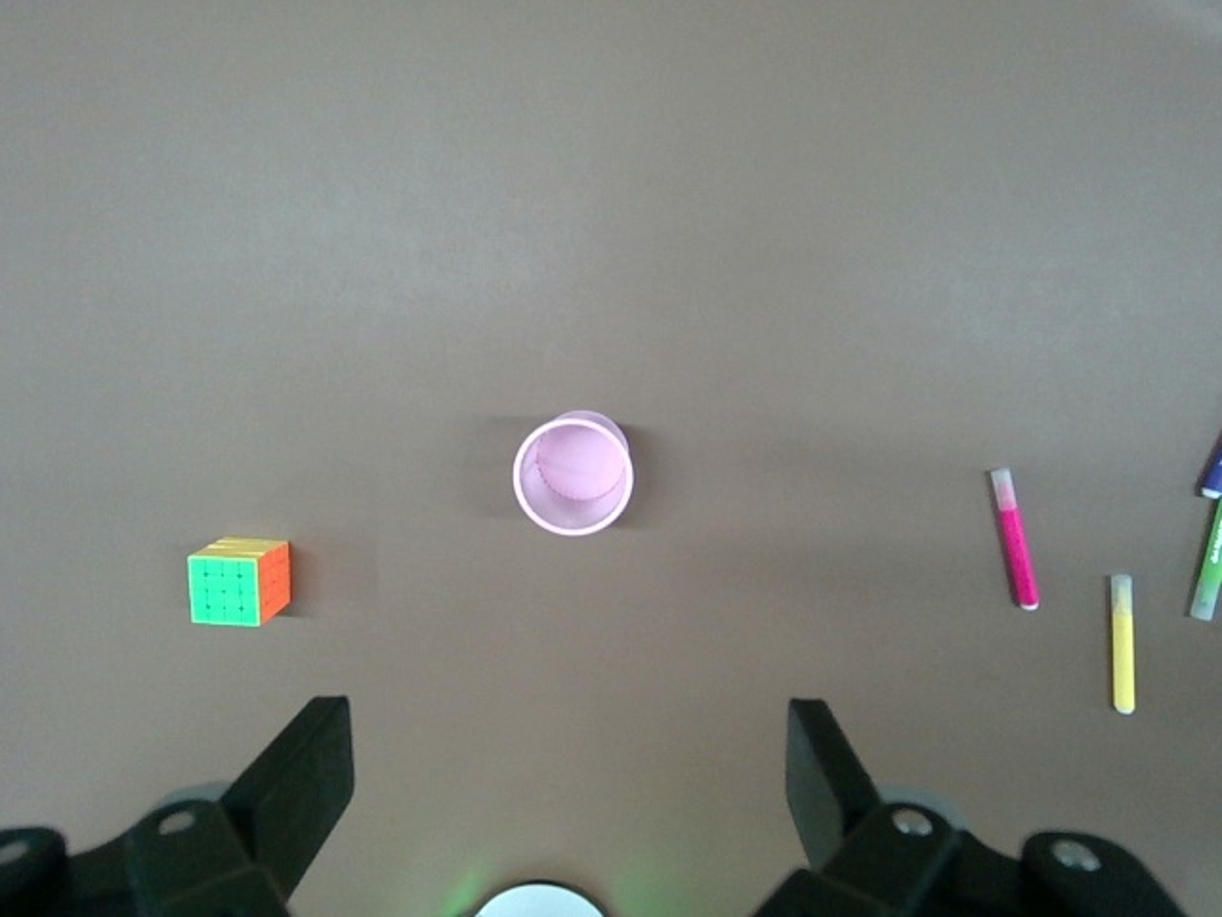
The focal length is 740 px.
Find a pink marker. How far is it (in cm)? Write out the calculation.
Pixel: (1014, 539)
Edges: (997, 469), (1031, 610)
Size in pixels = √((1031 − 997)² + (610 − 469)²) = 145 px
True size ≈ 13.3 cm
Distance = focal length × true size ÷ size in pixels = 740 × 13.3 ÷ 145 = 67.9 cm
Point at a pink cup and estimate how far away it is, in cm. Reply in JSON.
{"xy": [571, 476], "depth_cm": 65.3}
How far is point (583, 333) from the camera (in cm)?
63.8
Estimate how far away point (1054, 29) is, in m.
0.58
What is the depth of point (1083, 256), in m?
0.61
